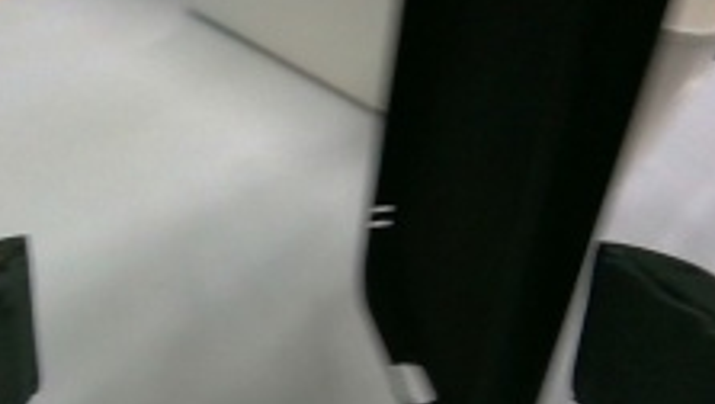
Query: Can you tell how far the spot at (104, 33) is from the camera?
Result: About 0.38 m from the camera.
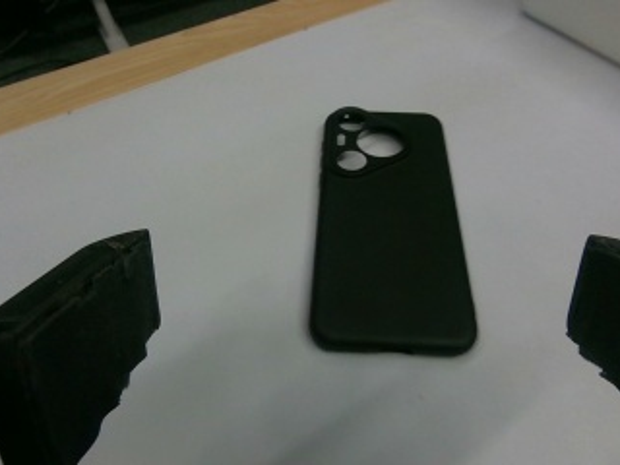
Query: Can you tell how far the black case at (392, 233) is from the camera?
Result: About 0.22 m from the camera.
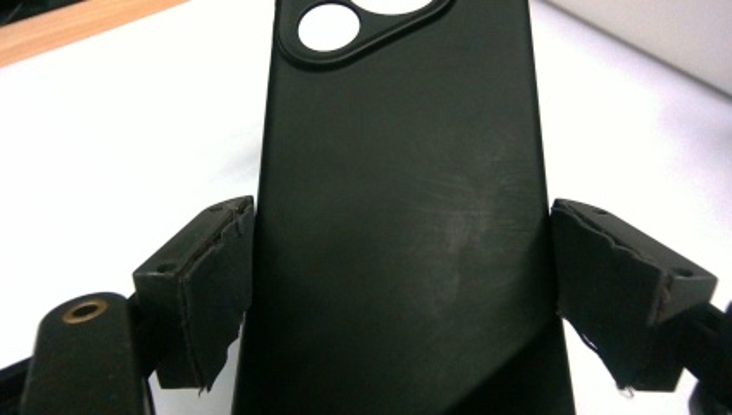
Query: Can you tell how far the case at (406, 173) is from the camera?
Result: About 0.09 m from the camera.
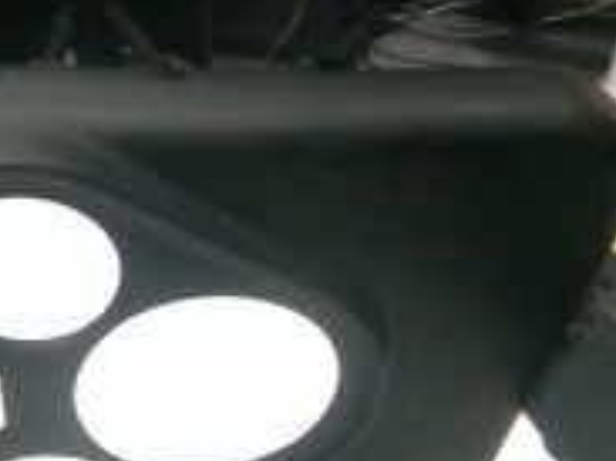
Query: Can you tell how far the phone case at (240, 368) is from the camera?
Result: About 0.08 m from the camera.
